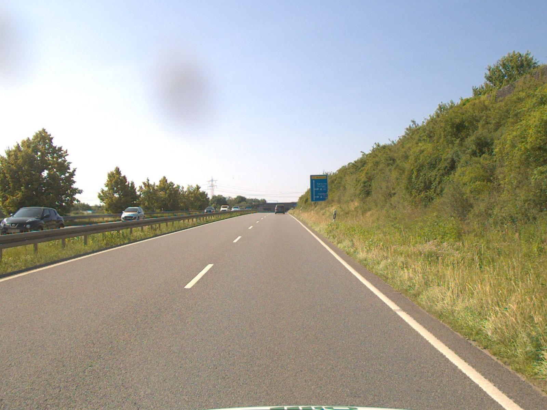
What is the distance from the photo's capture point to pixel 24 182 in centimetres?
4679

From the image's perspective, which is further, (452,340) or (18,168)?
(18,168)

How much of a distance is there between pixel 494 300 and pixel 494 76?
128 ft

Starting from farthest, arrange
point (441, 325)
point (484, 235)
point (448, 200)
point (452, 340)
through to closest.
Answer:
point (448, 200) > point (484, 235) > point (441, 325) > point (452, 340)

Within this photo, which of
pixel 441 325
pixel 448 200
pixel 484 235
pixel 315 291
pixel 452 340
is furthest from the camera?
pixel 448 200

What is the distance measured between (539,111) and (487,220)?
4.26 meters

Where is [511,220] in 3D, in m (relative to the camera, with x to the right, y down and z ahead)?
(6.73, 0.41, 15.46)

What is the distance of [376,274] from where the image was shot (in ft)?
40.5

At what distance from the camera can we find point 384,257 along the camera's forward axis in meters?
13.7

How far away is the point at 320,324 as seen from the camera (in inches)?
284

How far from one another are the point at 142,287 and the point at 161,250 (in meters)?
8.00

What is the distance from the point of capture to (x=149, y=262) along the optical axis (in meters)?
14.4

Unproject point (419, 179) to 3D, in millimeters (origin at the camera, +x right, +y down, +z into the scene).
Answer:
(6745, -1096, 25249)

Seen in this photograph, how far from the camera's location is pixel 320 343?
623 cm

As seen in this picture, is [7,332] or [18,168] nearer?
[7,332]

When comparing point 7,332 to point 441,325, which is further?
point 441,325

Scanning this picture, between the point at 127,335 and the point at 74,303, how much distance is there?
2.38m

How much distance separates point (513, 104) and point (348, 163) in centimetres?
4395

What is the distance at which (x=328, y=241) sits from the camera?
2252cm

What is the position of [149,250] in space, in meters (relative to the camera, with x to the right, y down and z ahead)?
(-4.06, 1.41, 18.16)

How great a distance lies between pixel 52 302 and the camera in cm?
856

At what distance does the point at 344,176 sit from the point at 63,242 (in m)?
45.4

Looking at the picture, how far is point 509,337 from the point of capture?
5.89m
